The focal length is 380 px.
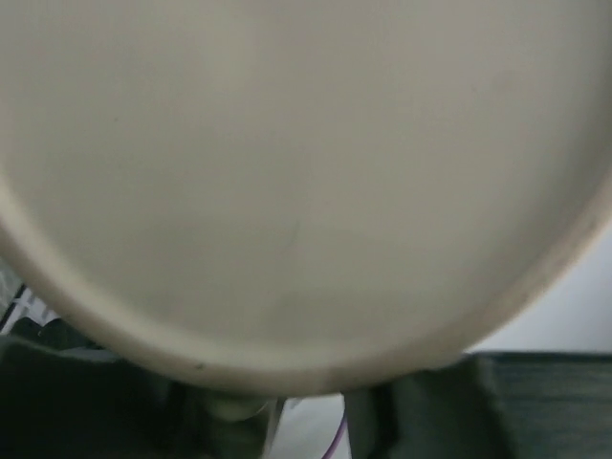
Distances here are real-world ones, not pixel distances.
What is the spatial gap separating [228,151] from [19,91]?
1.41 inches

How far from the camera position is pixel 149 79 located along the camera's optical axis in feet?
0.204

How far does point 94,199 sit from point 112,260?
1.1 cm

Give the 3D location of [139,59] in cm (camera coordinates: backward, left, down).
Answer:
(-6.2, 2.8, -2.9)

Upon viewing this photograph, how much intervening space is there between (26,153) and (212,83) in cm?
3.4

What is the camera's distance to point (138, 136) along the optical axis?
6.2cm

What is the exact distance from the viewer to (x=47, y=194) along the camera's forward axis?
0.063 metres

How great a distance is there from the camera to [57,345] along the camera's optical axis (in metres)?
0.457

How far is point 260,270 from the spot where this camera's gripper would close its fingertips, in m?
0.090

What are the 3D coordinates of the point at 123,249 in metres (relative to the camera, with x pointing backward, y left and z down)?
(-0.063, 0.030, 0.003)

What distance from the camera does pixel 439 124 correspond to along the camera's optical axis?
62 mm

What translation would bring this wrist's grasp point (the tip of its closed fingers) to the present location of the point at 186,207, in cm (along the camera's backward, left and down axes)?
(8.7, 1.4, -2.2)

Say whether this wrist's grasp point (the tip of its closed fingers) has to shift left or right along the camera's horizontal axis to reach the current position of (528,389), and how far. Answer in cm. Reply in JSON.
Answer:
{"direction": "right", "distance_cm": 2.5}

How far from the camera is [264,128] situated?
0.063 metres

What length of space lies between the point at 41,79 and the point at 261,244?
0.046 meters

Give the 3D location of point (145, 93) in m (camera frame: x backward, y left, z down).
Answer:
(-0.062, 0.027, -0.023)

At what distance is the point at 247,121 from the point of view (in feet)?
0.206

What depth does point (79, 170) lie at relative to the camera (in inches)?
2.48

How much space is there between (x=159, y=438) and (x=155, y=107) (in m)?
0.056

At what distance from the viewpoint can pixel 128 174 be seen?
63 millimetres
